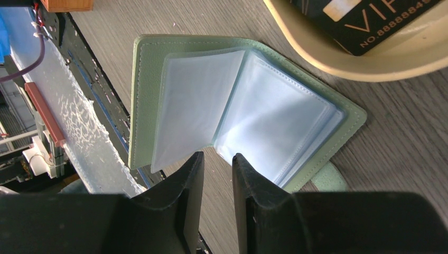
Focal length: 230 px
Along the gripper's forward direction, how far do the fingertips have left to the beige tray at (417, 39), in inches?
0.3 in
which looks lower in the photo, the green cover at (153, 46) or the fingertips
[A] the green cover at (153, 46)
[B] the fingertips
B
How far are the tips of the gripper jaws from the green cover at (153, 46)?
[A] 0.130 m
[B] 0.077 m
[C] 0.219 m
B
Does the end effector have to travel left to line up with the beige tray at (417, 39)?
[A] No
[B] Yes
A
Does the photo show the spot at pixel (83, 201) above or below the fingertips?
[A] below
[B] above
A
